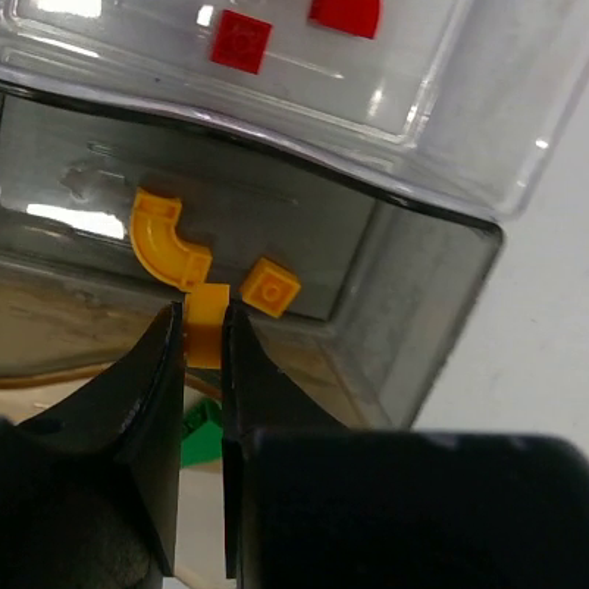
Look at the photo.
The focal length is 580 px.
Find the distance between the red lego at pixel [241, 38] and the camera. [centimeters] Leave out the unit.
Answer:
18.1
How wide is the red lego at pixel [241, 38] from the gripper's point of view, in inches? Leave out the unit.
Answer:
0.6
